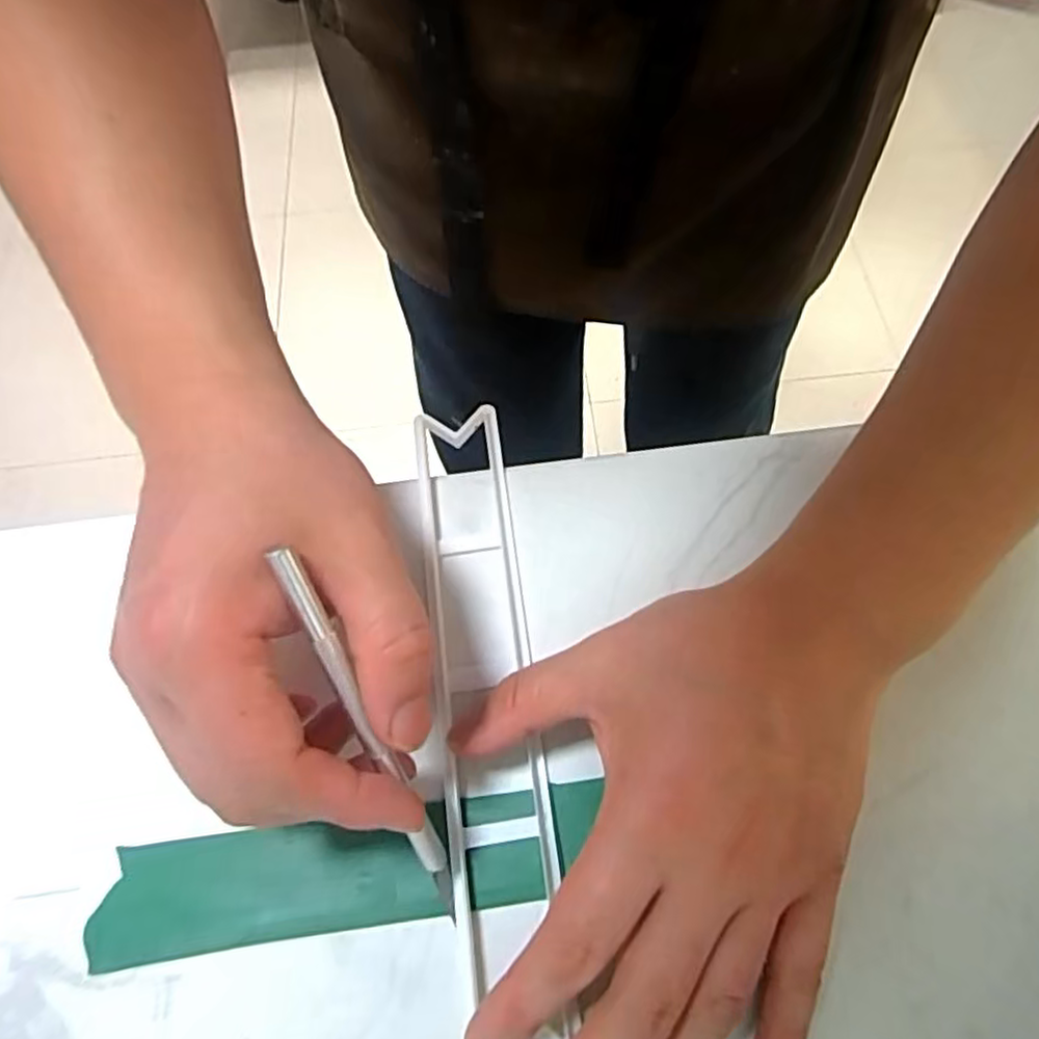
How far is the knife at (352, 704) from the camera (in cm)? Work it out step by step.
Edges: (275, 547), (453, 899)
Real size across the line of sight ≈ 11.8 cm
Apparent size = √((453 - 275)² + (899 - 547)²) = 394 px
Focal length ≈ 700 px
Distance = focal length × real size / apparent size = 700 × 11.8 / 394 = 21.0 cm
